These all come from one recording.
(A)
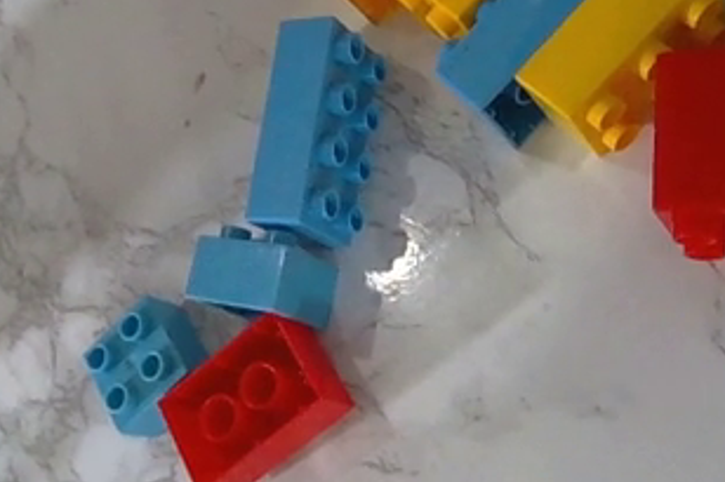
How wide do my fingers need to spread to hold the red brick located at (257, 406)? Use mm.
Around 36 millimetres across.
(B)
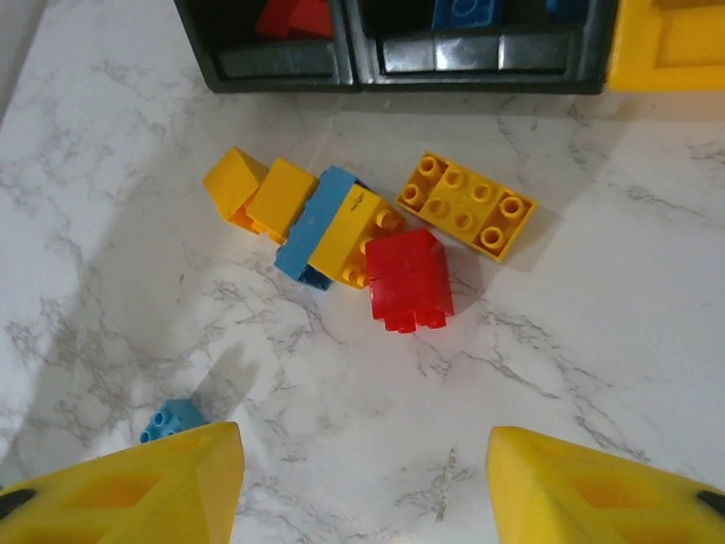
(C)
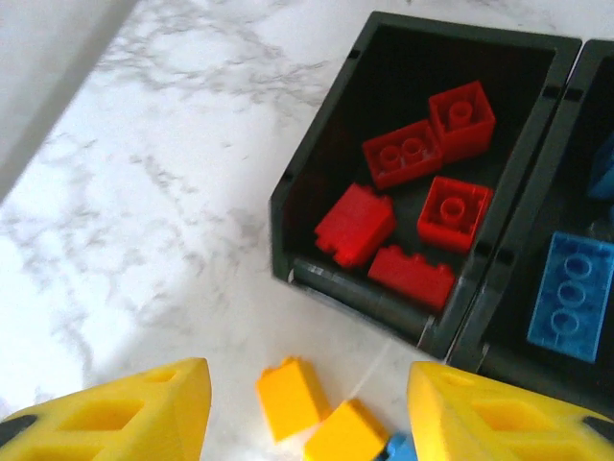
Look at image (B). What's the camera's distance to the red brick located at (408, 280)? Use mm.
The depth is 205 millimetres.
